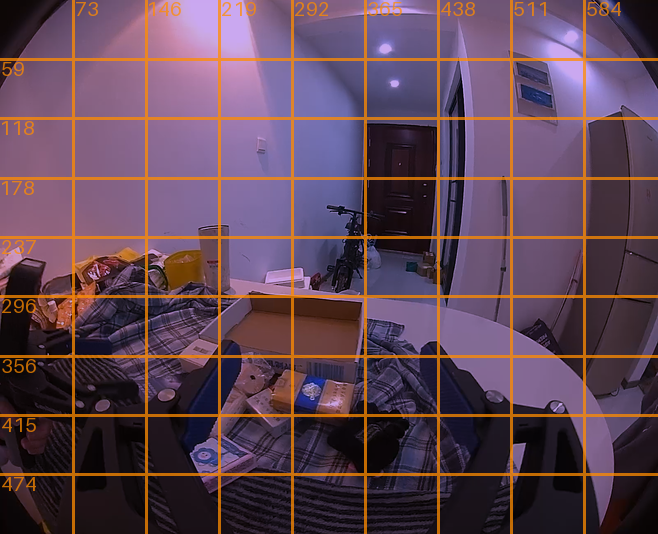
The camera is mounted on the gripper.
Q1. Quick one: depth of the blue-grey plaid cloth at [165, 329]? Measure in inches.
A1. 16.8

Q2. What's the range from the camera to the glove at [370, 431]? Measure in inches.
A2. 8.1

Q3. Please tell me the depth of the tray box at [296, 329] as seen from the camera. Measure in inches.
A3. 18.0

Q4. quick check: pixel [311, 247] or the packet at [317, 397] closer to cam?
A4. packet at [317, 397]

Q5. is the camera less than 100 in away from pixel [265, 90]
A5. yes

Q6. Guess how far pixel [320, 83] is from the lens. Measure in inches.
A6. 76.8

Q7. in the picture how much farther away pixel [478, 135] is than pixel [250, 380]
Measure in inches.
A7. 34.1

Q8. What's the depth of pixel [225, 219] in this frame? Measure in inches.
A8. 48.3

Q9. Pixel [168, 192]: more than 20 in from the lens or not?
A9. yes

